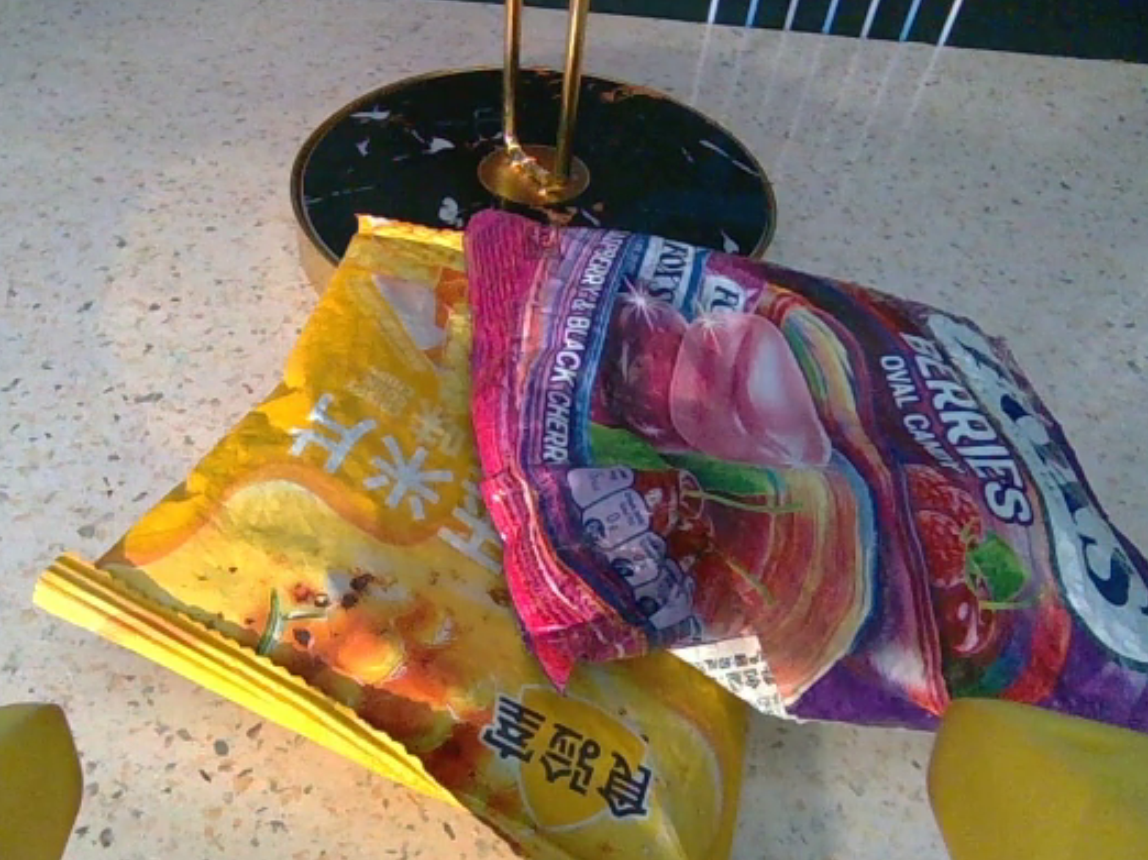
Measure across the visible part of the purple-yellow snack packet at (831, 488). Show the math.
True size: about 13.1 cm
Edge pixels: (478, 442), (1112, 526)
Size in pixels = sqrt((1112 - 478)^2 + (526 - 442)^2) = 640 px
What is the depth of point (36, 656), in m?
0.18
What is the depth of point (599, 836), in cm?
14.2
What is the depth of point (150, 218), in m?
0.29
